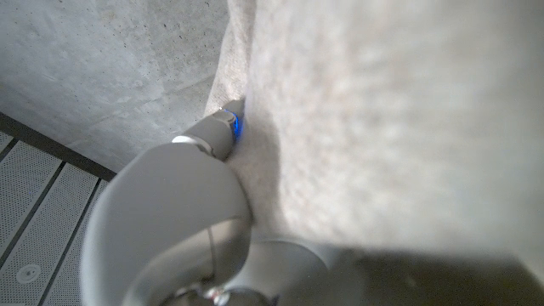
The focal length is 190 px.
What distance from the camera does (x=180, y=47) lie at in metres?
0.750

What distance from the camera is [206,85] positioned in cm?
89.2

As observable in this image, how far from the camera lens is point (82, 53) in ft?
2.406

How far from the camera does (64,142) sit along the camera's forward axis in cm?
109.0

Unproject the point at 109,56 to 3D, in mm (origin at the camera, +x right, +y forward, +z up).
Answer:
(-633, 752, 374)

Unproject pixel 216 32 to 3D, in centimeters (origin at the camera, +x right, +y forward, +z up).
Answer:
(-19.8, 71.8, 44.0)

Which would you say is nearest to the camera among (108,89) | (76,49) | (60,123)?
(76,49)

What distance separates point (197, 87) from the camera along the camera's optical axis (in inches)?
35.42

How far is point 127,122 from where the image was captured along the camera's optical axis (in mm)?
1020

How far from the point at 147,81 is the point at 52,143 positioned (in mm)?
730

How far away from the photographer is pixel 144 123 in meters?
1.036

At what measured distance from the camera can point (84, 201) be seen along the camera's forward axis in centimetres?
114.8

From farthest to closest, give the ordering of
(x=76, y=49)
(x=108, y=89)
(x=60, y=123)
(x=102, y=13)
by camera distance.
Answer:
(x=60, y=123)
(x=108, y=89)
(x=76, y=49)
(x=102, y=13)

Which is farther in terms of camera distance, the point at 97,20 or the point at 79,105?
the point at 79,105

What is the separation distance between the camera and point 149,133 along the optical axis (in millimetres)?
1095

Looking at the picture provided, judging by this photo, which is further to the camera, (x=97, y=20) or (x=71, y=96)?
(x=71, y=96)

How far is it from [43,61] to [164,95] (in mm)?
422

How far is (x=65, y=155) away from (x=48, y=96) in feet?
1.276

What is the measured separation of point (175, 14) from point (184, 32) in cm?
5.6

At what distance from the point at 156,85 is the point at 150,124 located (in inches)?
10.31

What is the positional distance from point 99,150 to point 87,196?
0.272 meters

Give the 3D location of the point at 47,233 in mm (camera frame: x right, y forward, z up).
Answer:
(-1126, 965, -349)
